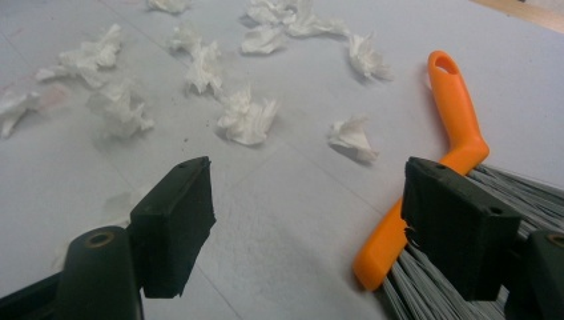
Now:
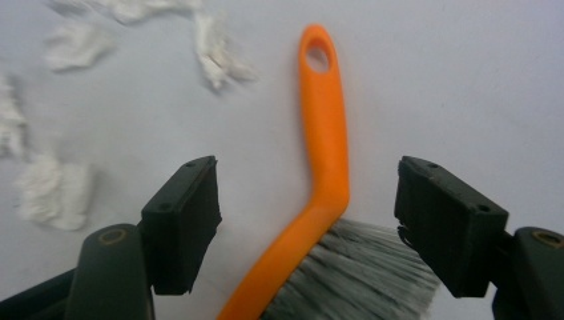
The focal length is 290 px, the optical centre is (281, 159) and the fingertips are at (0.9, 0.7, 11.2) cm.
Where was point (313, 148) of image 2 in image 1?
[448, 118]
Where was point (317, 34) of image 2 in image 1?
[442, 55]
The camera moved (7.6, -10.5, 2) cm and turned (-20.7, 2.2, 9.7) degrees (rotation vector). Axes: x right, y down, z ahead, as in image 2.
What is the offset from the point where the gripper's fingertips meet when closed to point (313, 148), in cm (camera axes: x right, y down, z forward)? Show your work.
Match in image 1: (448, 118)
Lens distortion: small
With the camera's turn undone = (448, 118) rotated by (20.7, -2.2, -9.7) degrees = (437, -29)
Disparity in y = -29 - 148 = -177 px
Pixels from centre = -29 - 159 = -188 px
Depth = (focal length * move down - pixels from centre * move ahead) / disparity = (290 * (-10.5) - (-188) * 2) / (-177) = (-3045 - (-376)) / (-177) = -2669 / (-177) = 15.1 cm
Right of the camera = (x - centre x) * depth / focal length = (313 - 281) * 15.1 / 290 = 1.7 cm
Down from the camera = (y - centre y) * depth / focal length = (148 - 159) * 15.1 / 290 = -0.6 cm
From the fingertips = (right, down, depth) - fingertips = (1.7, -0.6, 15.1) - (0.9, 0.7, 11.2) = (0.8, -1.3, 3.9) cm
Would the fingertips close on that exact spot? no
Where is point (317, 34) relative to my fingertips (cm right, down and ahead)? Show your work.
Match in image 1: (442, 55)
Lens distortion: small
With the camera's turn undone = (442, 55) rotated by (20.7, -2.2, -9.7) degrees = (432, -118)
Disparity in y = -118 - 34 = -152 px
Pixels from centre = -118 - 159 = -277 px
Depth = (focal length * move down - pixels from centre * move ahead) / disparity = (290 * (-10.5) - (-277) * 2) / (-152) = (-3045 - (-554)) / (-152) = -2491 / (-152) = 16.4 cm
Right of the camera = (x - centre x) * depth / focal length = (317 - 281) * 16.4 / 290 = 2.0 cm
Down from the camera = (y - centre y) * depth / focal length = (34 - 159) * 16.4 / 290 = -7.1 cm
From the fingertips = (right, down, depth) - fingertips = (2.0, -7.1, 16.4) - (0.9, 0.7, 11.2) = (1.1, -7.8, 5.2) cm
Would the fingertips close on that exact spot? no
